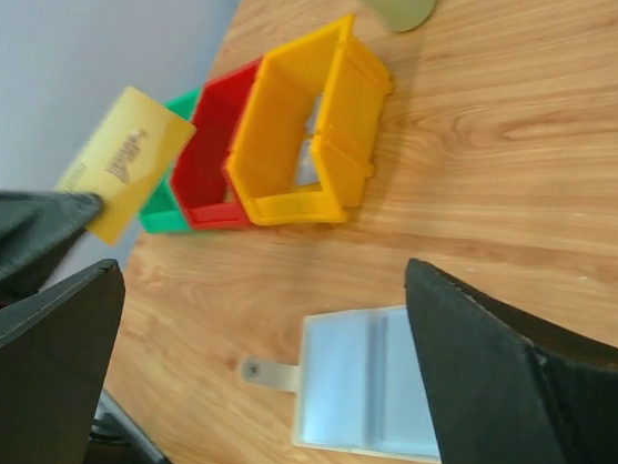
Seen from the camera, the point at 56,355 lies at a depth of 10.0 centimeters.
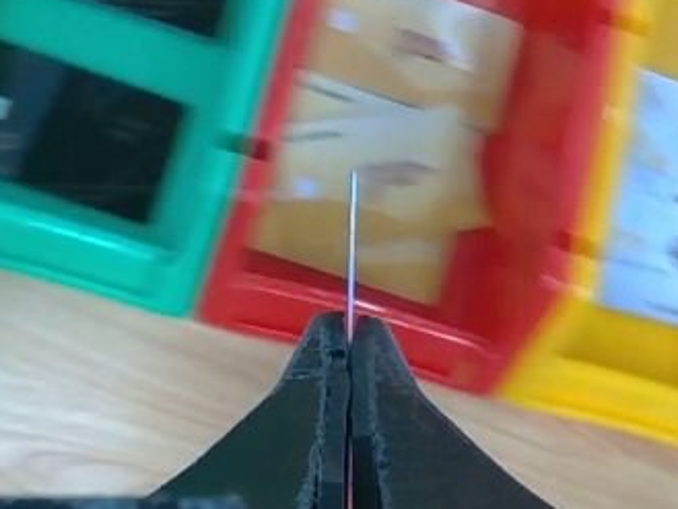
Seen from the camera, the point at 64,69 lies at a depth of 35.3 centimeters.
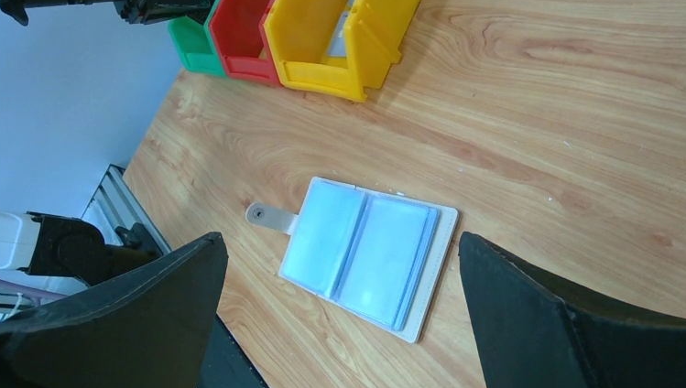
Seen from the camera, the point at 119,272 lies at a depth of 45.5 centimeters.
